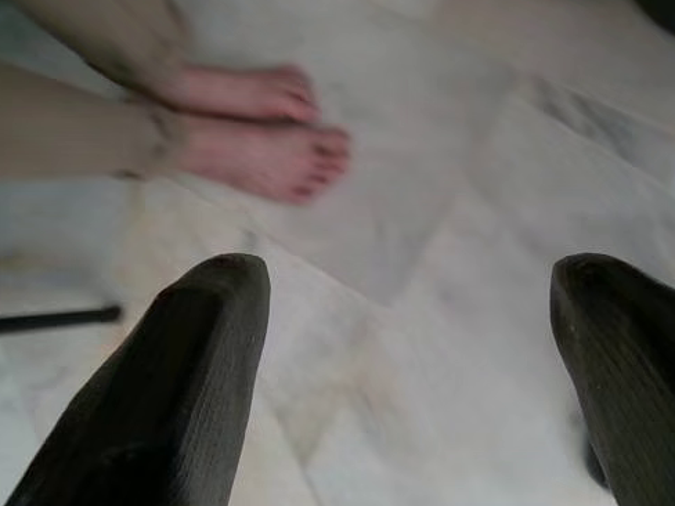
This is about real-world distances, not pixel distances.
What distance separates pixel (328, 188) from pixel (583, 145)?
around 29.5 cm
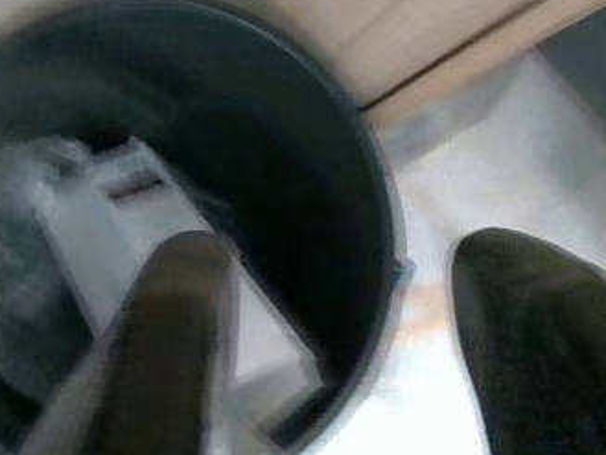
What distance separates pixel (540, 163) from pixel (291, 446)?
around 54.1 cm
